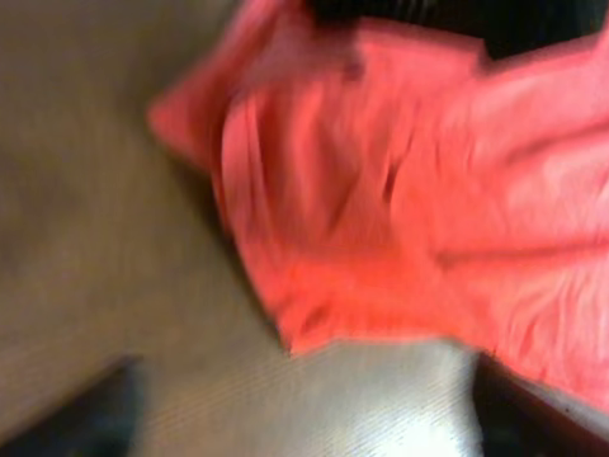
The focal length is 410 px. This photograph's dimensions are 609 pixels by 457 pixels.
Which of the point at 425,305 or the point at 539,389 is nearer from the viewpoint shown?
the point at 425,305

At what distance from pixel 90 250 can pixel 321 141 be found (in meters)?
0.112

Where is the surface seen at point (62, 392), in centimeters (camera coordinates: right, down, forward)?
(-9.2, 6.2, 15.5)

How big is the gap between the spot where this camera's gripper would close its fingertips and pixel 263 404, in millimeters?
101

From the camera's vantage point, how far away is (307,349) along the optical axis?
0.198 metres

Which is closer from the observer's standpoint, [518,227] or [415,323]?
[415,323]

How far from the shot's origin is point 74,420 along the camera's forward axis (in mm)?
65

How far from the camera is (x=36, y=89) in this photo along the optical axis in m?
0.175

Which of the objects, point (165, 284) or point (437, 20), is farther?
point (165, 284)

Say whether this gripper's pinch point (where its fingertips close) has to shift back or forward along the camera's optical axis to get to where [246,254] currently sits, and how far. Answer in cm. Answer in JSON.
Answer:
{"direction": "forward", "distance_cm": 9.0}

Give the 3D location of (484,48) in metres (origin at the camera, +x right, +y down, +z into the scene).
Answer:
(0.050, -0.050, 0.114)

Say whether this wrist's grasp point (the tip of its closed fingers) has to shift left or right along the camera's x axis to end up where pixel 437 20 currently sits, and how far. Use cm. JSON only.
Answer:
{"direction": "right", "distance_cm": 4.4}

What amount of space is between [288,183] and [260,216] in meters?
0.019

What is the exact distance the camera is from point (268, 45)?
21.2 cm

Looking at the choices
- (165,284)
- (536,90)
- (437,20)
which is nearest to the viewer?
(437,20)

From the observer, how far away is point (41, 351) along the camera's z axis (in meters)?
0.156

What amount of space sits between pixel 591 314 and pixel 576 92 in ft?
0.605

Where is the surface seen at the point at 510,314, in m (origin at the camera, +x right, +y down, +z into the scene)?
(0.129, 0.053, 0.255)

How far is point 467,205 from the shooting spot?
0.261 metres

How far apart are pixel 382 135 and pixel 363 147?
1.8cm

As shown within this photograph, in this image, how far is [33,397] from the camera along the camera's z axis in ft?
0.497

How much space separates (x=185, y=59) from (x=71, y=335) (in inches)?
5.46

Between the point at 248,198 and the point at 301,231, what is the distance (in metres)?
0.028

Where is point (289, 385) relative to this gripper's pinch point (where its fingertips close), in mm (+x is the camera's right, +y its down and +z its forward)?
(-6, 39, 96)

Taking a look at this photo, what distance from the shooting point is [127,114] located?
0.619 ft

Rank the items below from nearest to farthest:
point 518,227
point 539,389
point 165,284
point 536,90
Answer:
point 165,284, point 539,389, point 518,227, point 536,90

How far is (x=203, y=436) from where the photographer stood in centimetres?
17.2
